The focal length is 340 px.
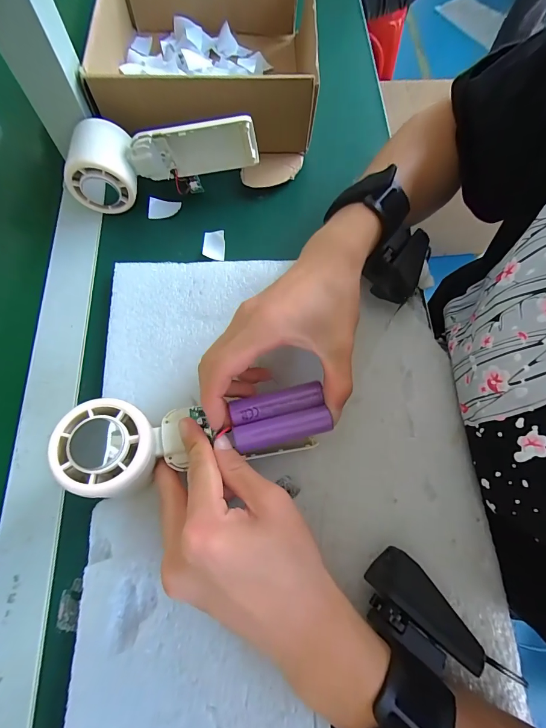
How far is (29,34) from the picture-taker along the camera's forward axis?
0.794 feet

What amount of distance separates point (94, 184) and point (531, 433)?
0.380 meters

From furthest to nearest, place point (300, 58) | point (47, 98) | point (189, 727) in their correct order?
1. point (300, 58)
2. point (47, 98)
3. point (189, 727)

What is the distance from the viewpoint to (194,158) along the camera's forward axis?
30.5cm

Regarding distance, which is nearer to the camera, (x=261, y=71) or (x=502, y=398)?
(x=502, y=398)

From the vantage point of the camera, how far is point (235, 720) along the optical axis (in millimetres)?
201

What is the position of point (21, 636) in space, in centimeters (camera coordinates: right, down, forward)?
(-16.2, 17.6, 22.0)

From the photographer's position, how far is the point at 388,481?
0.252 metres

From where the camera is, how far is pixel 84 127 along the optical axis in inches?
11.49

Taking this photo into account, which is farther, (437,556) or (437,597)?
(437,556)

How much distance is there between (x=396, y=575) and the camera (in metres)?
0.206

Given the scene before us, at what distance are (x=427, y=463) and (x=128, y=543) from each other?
22.0 cm

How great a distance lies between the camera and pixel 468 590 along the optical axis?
0.231 metres

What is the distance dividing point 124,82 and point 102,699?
17.51 inches

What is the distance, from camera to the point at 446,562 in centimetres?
23.6

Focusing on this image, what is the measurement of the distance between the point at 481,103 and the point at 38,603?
46.5 cm

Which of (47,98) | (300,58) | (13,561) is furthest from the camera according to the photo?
(300,58)

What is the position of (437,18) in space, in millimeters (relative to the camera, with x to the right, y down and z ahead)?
(805, -1692, 1669)

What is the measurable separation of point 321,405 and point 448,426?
11.0cm

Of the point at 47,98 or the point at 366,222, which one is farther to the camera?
the point at 47,98

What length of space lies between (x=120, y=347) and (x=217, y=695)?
241mm

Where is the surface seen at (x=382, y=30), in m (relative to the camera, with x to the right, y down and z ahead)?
(0.333, -1.010, 1.030)

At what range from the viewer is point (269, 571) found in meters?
0.165
